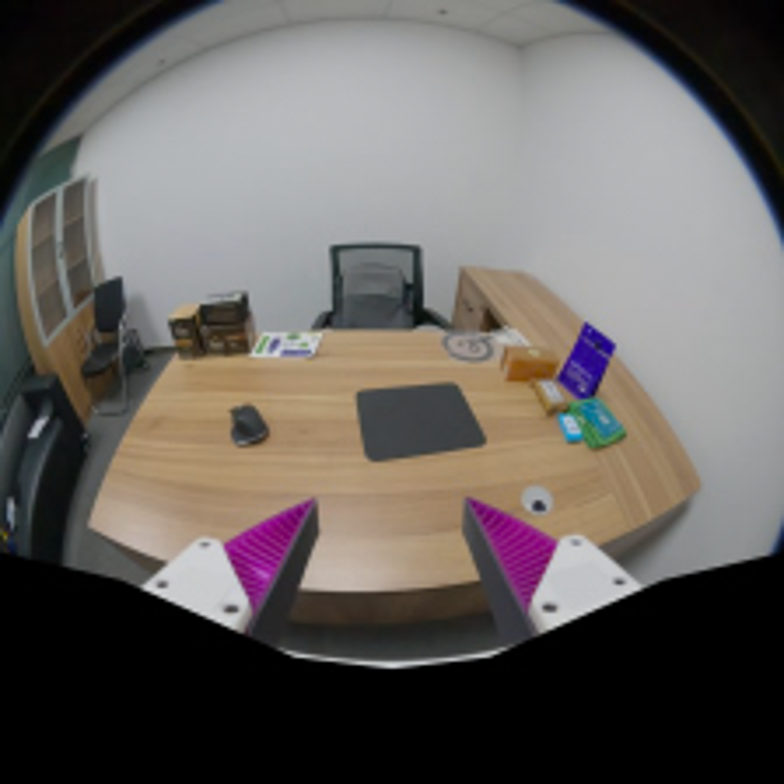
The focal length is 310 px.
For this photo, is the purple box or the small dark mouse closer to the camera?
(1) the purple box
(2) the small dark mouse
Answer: (2)
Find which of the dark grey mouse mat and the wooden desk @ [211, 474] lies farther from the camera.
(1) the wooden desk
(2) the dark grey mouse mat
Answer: (2)
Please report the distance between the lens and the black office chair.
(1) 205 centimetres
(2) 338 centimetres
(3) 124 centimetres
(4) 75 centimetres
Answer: (3)
